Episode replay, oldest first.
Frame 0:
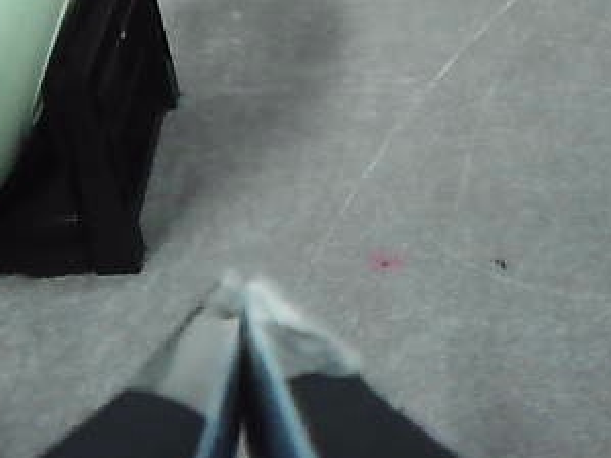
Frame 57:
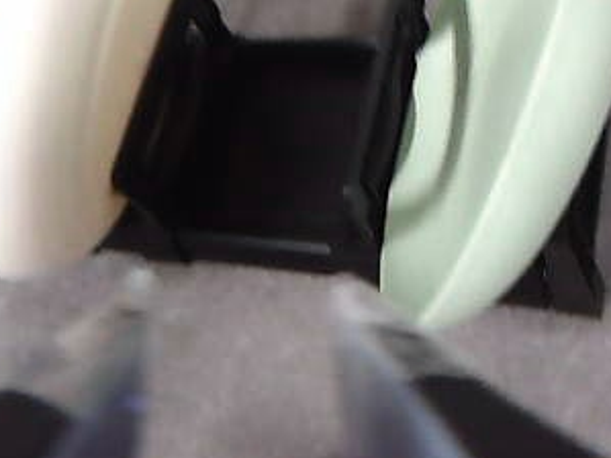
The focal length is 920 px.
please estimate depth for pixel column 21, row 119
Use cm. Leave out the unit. 27.9
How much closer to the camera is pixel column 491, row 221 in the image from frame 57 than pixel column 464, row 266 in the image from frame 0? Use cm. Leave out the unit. 8.1
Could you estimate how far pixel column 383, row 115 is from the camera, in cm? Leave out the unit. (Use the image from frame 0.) 37.7
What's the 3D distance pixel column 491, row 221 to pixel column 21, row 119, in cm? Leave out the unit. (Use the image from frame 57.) 14.6
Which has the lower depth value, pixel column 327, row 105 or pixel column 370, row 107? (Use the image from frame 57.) pixel column 370, row 107
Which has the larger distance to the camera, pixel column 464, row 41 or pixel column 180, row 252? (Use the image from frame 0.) pixel column 464, row 41
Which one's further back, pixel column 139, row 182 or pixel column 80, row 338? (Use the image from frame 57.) pixel column 139, row 182
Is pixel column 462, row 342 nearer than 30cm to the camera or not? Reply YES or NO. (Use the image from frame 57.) NO
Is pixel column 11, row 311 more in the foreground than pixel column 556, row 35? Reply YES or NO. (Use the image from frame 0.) YES
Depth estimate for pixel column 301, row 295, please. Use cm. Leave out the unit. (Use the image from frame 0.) 30.5
